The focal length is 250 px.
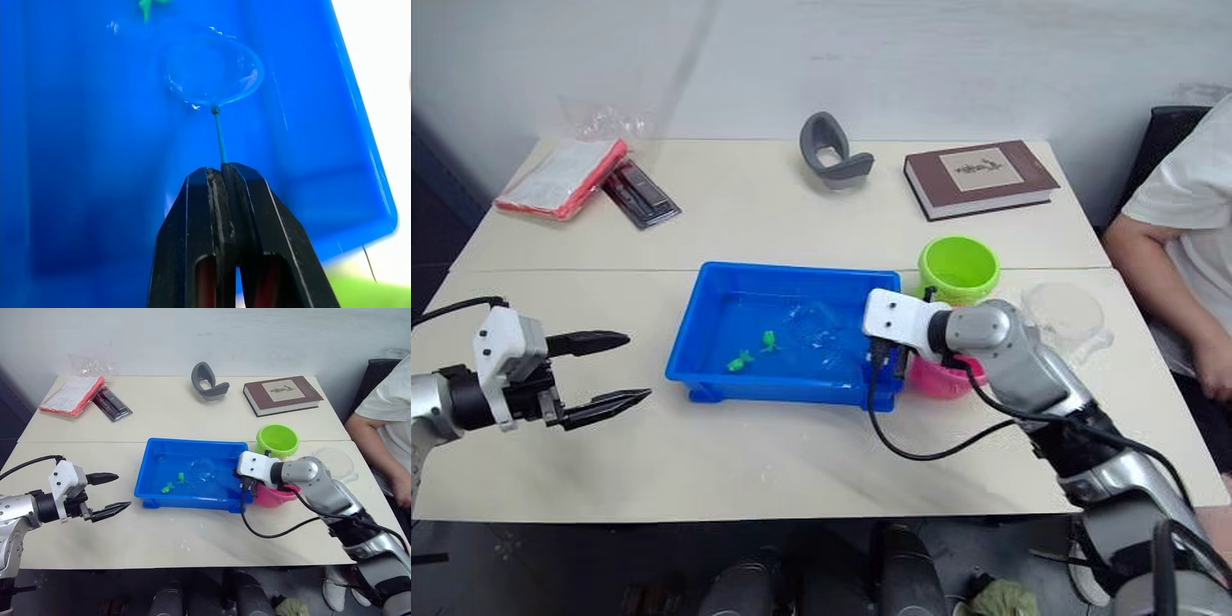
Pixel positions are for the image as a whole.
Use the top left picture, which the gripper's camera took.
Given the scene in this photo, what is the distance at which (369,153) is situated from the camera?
14.9 centimetres

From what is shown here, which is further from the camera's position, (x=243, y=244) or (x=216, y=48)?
(x=216, y=48)

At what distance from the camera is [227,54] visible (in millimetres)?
180

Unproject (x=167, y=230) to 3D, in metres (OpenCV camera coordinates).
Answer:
(-0.009, 0.019, 0.061)

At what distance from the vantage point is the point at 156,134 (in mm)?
160

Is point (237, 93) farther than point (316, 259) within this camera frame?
Yes

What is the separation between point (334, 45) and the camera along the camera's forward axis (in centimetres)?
16.1

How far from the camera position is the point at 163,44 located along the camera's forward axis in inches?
6.98

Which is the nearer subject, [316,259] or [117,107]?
[316,259]

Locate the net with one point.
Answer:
(212, 72)

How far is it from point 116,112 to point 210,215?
0.398 ft

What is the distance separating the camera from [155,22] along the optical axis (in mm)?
178

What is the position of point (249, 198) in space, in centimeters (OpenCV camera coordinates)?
(1.1, 1.2, 6.7)

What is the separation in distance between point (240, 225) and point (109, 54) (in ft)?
0.502

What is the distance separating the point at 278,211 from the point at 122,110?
0.423ft

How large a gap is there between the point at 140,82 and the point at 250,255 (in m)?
0.142

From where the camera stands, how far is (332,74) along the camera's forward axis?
6.49 inches

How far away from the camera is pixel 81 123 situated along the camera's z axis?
0.153 metres
